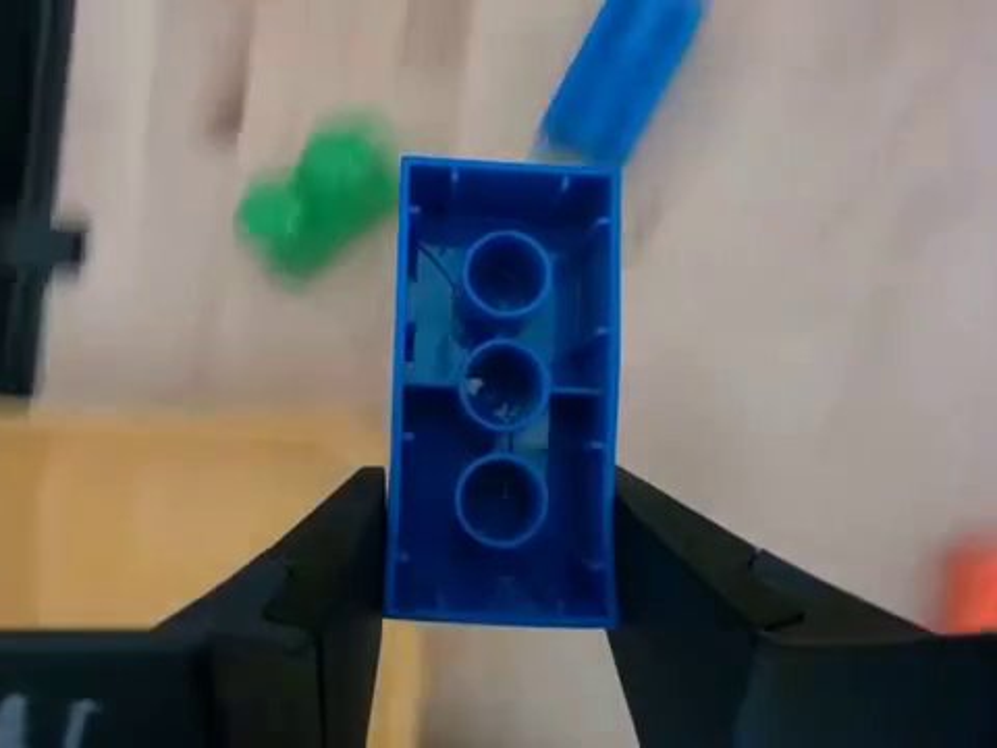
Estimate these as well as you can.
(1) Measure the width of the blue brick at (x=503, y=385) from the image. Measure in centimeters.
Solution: Approx. 3 centimeters
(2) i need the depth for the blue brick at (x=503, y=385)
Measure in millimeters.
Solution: Approx. 96 millimeters
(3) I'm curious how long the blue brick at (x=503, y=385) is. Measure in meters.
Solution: Approx. 0.06 meters
